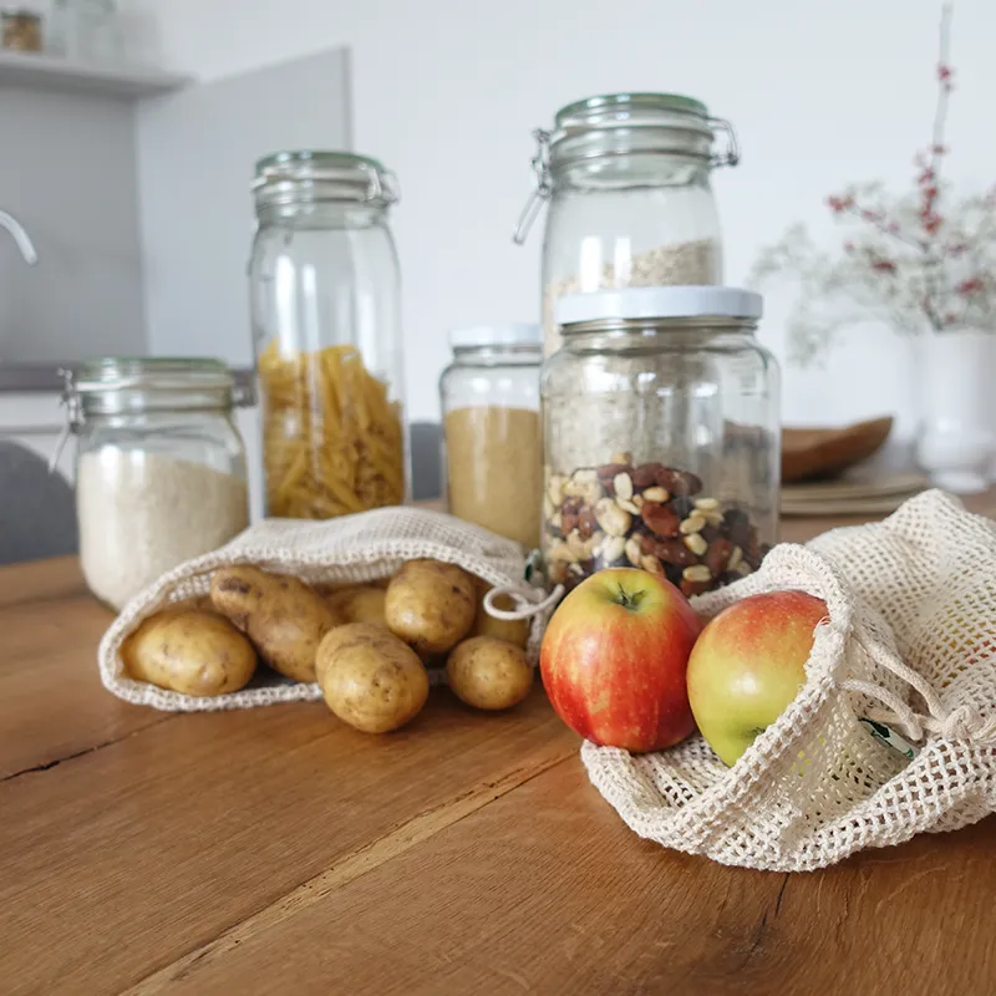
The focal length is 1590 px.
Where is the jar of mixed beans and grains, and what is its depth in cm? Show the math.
Location: (661, 436)
Edge pixels: (656, 573), (666, 289)
Size in the image = √((666 − 656)² + (573 − 289)²) = 284 px
True size ≈ 15.9 cm
Depth = focal length × true size ÷ size in the image = 1590 × 15.9 ÷ 284 = 89.0 cm
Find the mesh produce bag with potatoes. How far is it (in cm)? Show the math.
Location: (320, 564)
Edge pixels: (100, 646), (518, 545)
Size in the image = √((518 − 100)² + (646 − 545)²) = 430 px
True size ≈ 24.0 cm
Depth = focal length × true size ÷ size in the image = 1590 × 24.0 ÷ 430 = 88.7 cm
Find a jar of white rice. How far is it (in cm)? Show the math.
Location: (153, 468)
Edge pixels: (118, 610), (166, 359)
Size in the image = √((166 − 118)² + (610 − 359)²) = 256 px
True size ≈ 16.1 cm
Depth = focal length × true size ÷ size in the image = 1590 × 16.1 ÷ 256 = 100.0 cm
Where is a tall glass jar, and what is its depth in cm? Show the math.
Location: (329, 334)
Edge pixels: (319, 152), (334, 516)
Size in the image = √((334 − 319)² + (516 − 152)²) = 364 px
True size ≈ 25.3 cm
Depth = focal length × true size ÷ size in the image = 1590 × 25.3 ÷ 364 = 110.5 cm
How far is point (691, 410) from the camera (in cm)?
89.6
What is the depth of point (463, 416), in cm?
104.9
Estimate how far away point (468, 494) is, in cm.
104.2
